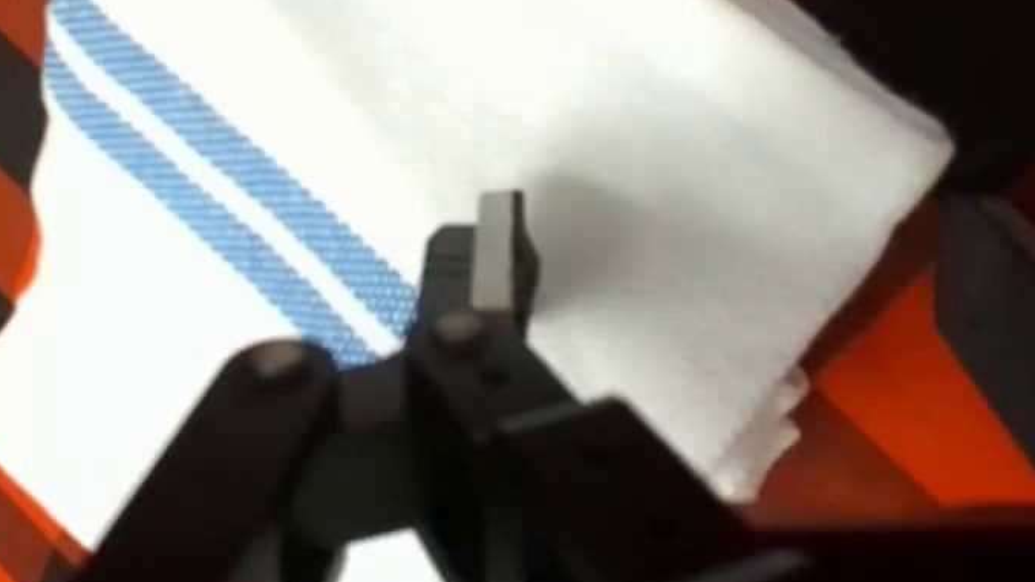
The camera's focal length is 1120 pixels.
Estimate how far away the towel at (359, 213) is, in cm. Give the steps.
True span ~ 14.8 cm
Opposite edges: (47, 16), (764, 470)
Span in pixels = sqrt((764 - 47)**2 + (470 - 16)**2) = 849 px
Depth = focal length * true span / span in pixels = 1120 * 14.8 / 849 = 19.5 cm
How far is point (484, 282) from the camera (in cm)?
13.8
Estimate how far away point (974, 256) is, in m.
0.155
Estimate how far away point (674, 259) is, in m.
0.168
